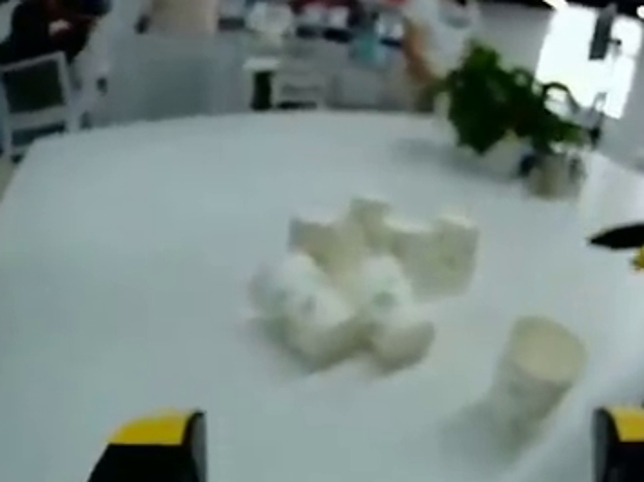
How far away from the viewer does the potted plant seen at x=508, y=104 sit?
about 72.2 centimetres
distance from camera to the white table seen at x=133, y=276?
about 40.2 centimetres
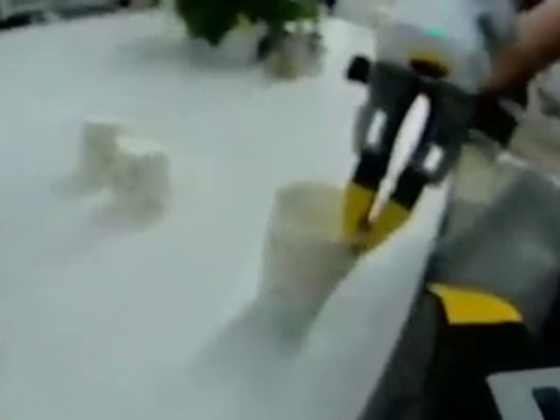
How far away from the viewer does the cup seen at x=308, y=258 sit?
about 26.4 centimetres
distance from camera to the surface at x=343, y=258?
about 26.7 centimetres
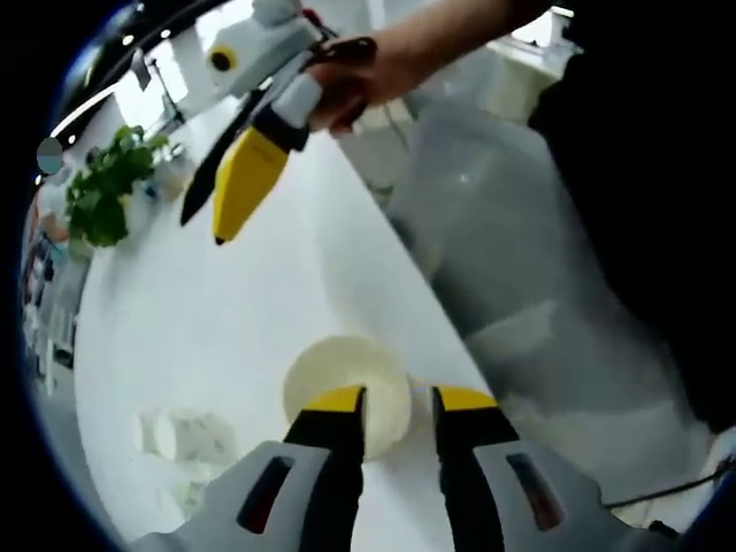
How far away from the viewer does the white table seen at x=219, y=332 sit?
about 24.2 centimetres
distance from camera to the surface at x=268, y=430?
about 19.0 centimetres
